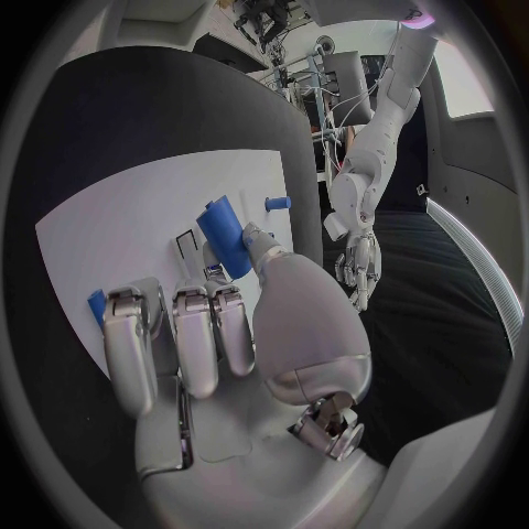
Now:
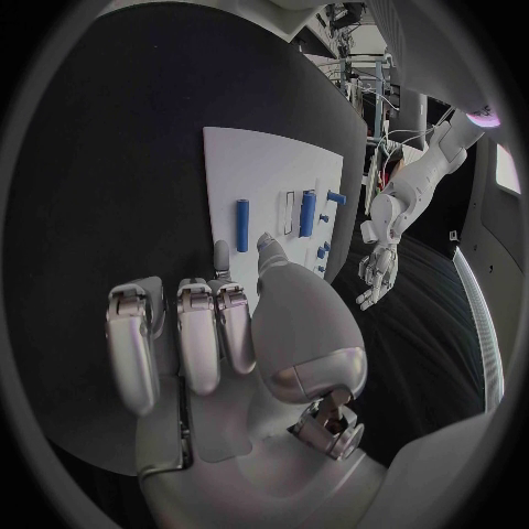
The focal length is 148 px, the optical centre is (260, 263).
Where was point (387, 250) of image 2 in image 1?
[363, 238]
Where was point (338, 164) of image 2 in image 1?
[275, 162]
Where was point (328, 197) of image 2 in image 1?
[268, 207]
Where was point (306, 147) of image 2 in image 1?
[215, 155]
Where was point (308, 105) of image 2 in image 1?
[208, 105]
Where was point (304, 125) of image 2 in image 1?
[206, 129]
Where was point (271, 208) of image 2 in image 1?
[171, 260]
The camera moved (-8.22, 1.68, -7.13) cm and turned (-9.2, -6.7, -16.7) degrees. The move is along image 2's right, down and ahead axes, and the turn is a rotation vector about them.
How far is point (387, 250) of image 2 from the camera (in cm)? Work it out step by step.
Same point in image 1: (363, 238)
Lens distortion: too large to triangulate
Depth by eye ≈ 32.4 cm
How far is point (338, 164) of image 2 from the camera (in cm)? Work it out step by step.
Same point in image 1: (275, 162)
Lens distortion: too large to triangulate
Depth by eye ≈ 32.8 cm
